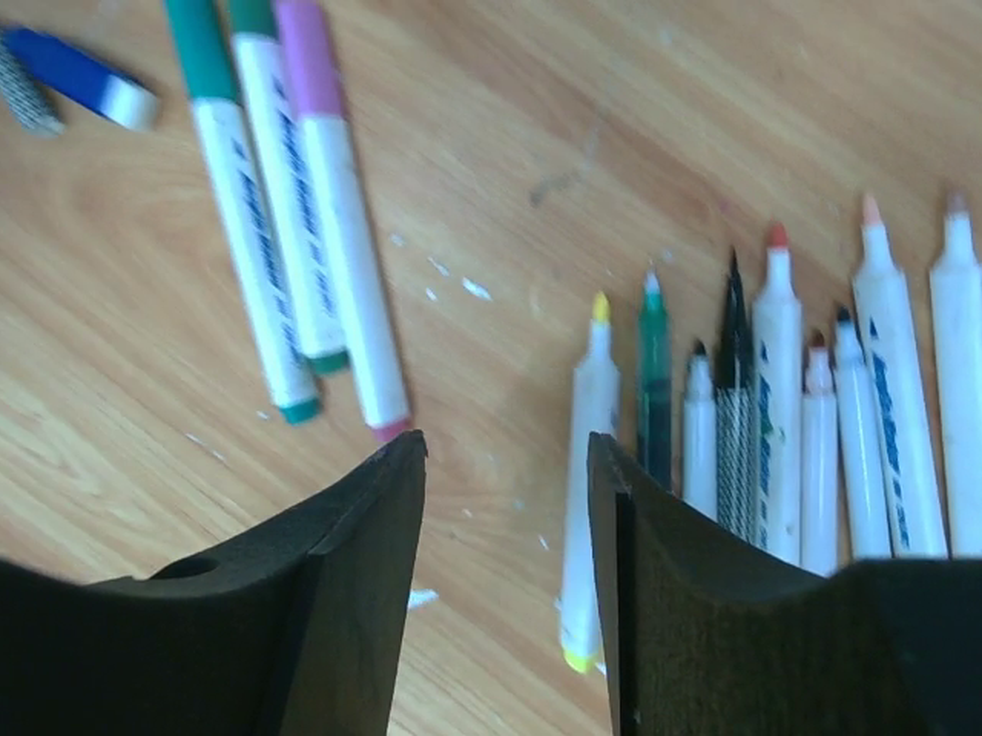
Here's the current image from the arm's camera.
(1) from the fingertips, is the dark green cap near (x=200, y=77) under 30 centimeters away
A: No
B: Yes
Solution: B
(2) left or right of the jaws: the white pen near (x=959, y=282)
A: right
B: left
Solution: A
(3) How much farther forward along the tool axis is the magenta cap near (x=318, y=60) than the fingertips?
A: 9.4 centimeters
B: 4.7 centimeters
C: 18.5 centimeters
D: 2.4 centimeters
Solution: A
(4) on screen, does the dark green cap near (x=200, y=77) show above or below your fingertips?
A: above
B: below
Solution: A
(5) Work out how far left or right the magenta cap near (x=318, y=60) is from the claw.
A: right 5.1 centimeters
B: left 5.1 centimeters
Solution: B
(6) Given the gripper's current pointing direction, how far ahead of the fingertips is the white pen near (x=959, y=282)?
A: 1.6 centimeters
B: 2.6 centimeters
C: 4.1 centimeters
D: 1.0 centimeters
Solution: C
